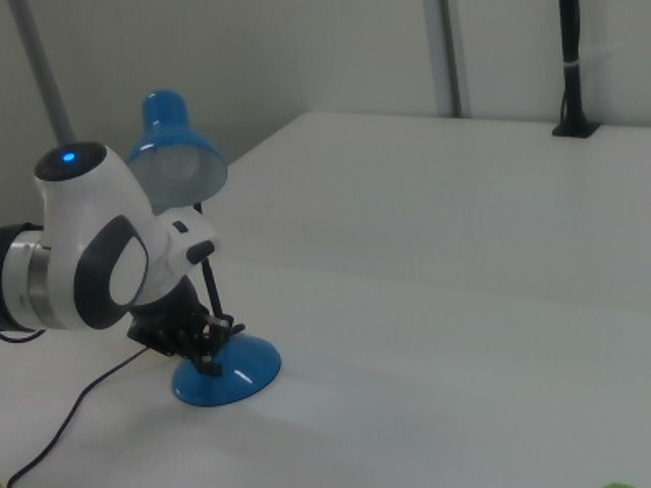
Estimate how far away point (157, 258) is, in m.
1.042
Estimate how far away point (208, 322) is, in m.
1.152
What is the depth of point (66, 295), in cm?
92.1
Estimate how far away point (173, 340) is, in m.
1.169
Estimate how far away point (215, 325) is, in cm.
115.6
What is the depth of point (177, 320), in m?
1.114
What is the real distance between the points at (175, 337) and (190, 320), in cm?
4.5
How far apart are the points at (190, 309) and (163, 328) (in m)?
0.036
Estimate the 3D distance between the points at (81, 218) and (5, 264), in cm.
8.2
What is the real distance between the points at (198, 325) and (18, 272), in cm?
25.0
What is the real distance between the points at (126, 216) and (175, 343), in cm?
22.8
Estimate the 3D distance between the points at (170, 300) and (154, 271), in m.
0.055
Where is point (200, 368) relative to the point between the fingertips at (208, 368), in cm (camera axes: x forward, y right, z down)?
-1.8, -0.6, -0.1
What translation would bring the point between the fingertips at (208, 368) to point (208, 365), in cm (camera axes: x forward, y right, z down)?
-1.9, 0.5, -0.5
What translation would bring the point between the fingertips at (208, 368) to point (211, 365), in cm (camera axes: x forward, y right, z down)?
-2.0, 0.9, -0.5
